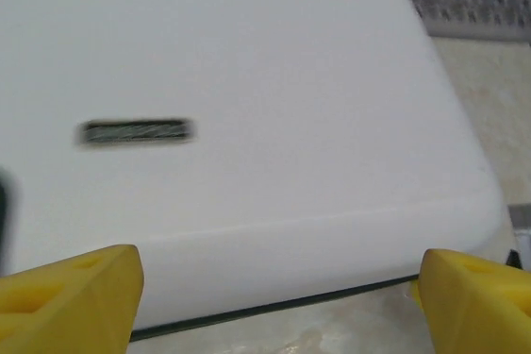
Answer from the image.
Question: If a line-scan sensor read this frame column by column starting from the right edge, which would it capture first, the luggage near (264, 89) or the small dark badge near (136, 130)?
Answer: The luggage.

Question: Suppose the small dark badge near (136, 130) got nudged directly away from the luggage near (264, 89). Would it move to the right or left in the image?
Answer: Left.

